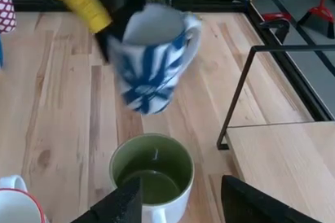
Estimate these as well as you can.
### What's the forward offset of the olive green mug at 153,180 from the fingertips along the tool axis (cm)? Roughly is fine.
24 centimeters

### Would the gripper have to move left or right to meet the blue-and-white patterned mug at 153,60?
left

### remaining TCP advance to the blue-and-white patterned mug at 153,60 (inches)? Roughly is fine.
7 inches

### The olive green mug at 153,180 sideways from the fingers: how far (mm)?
left by 18 millimeters

